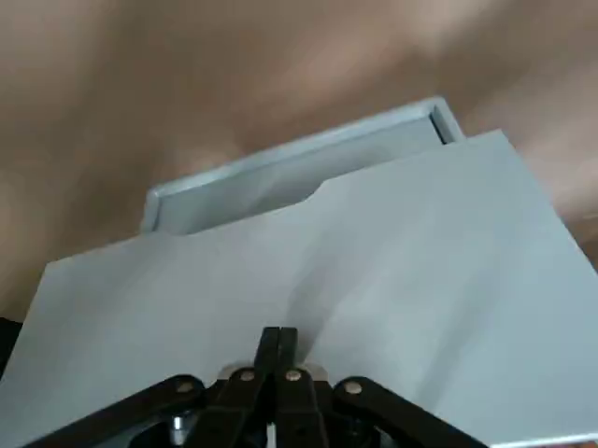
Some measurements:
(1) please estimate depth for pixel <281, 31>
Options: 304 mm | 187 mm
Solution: 304 mm
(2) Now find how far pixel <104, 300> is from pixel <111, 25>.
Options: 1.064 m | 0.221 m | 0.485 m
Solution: 0.221 m
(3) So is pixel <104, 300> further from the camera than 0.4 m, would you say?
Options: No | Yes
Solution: No
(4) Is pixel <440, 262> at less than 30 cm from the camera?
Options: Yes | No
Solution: Yes
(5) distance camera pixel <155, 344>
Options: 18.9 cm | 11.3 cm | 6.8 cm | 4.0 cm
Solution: 18.9 cm
